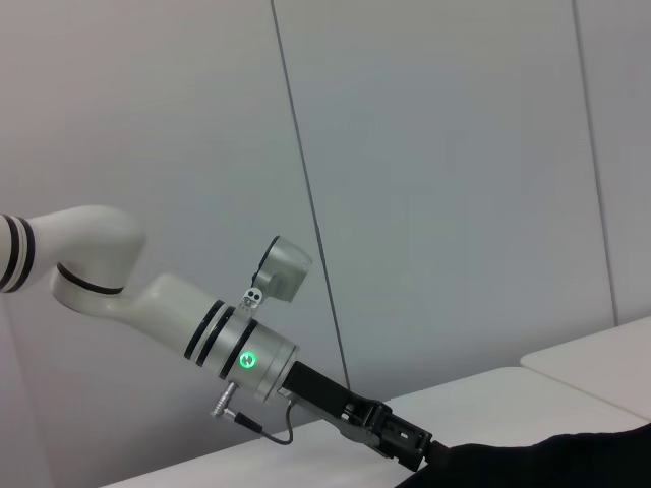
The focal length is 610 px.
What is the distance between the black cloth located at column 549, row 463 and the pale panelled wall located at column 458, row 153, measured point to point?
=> About 434 millimeters
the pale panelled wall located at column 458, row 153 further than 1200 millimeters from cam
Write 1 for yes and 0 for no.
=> 0
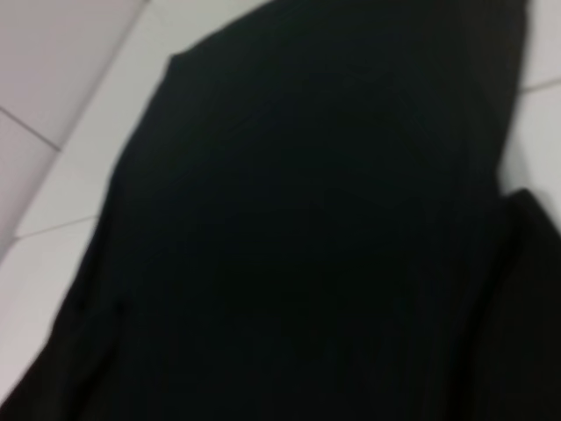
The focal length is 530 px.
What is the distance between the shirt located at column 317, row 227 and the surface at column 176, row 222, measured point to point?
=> About 195 millimeters
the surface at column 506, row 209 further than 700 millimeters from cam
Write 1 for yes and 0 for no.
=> 0
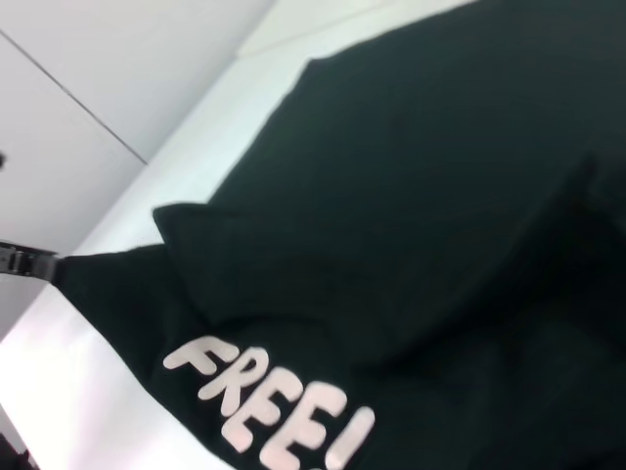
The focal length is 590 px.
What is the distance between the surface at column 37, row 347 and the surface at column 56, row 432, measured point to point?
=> About 210 millimeters
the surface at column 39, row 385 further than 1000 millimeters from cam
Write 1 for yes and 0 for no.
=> 0
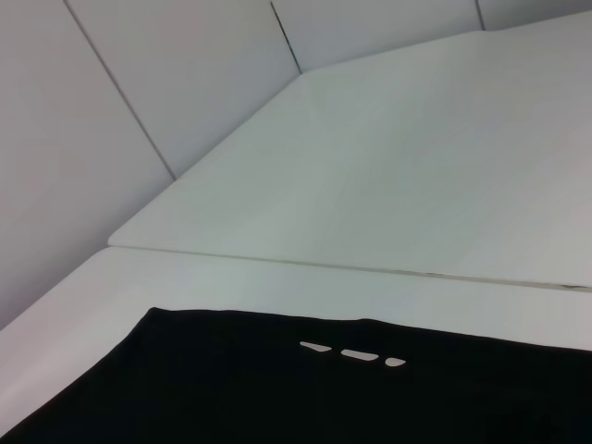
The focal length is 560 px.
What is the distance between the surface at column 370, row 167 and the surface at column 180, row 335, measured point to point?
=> About 313 millimeters
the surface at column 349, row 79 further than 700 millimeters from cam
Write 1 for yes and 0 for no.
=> 1
